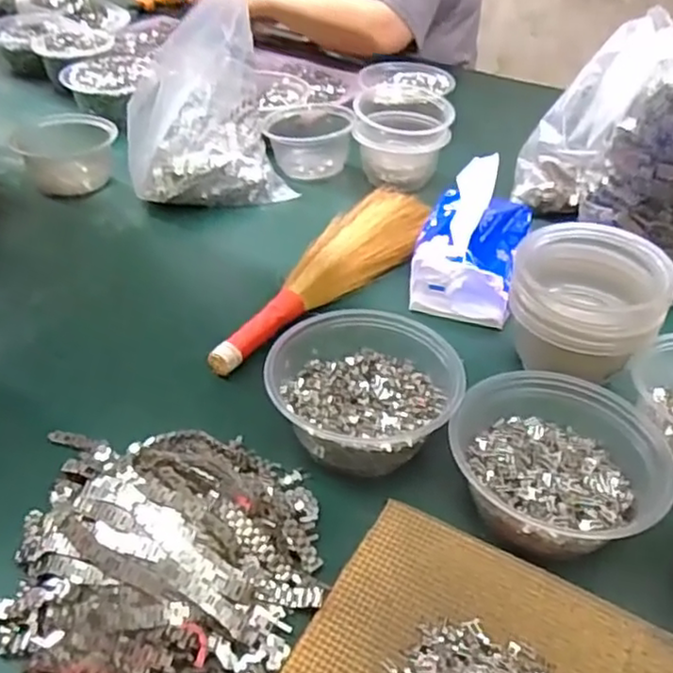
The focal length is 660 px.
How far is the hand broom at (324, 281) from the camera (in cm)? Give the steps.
Opposite edges: (208, 363), (428, 205)
True size ~ 25.6 cm
Apparent size = sqrt((428 - 208)**2 + (363 - 205)**2) = 271 px
Distance = focal length * true size / apparent size = 660 * 25.6 / 271 = 62.3 cm
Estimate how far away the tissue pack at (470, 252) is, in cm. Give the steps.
Opposite edges: (494, 153), (451, 320)
True size ~ 16.2 cm
Apparent size = sqrt((494 - 451)**2 + (320 - 153)**2) = 172 px
Distance = focal length * true size / apparent size = 660 * 16.2 / 172 = 62.2 cm
